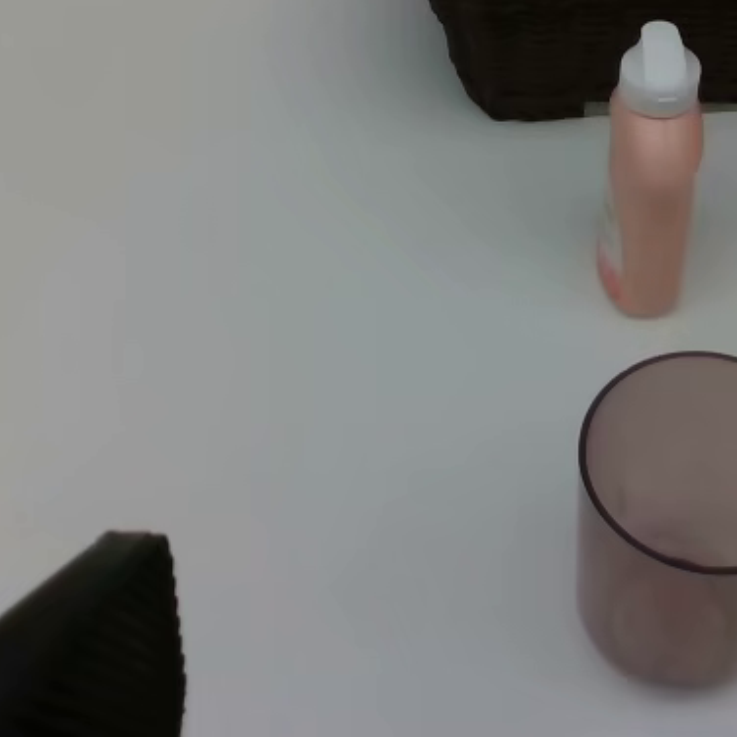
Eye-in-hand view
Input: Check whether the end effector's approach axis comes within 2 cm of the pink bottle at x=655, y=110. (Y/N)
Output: N.
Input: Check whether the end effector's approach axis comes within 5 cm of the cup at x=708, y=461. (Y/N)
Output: N.
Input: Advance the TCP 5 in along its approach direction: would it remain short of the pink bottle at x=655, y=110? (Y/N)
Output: Y.
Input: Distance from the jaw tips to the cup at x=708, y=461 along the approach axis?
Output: The cup at x=708, y=461 is 21 cm ahead.
